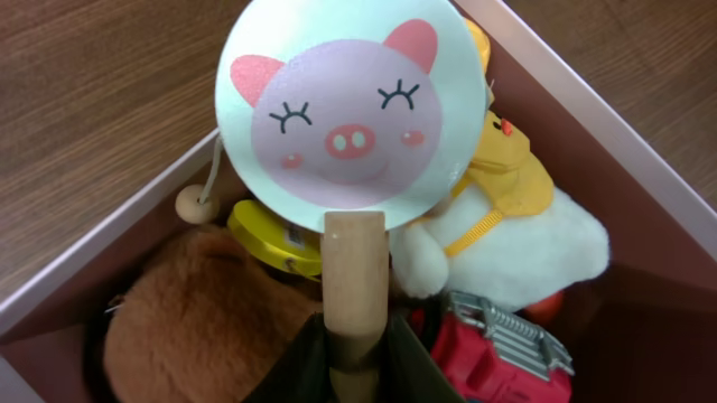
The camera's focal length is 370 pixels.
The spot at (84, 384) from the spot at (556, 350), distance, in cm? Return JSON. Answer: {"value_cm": 16.4}
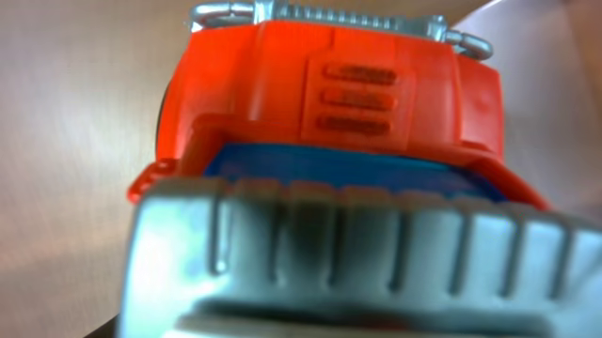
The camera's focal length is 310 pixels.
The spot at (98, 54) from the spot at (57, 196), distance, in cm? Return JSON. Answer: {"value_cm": 10.4}
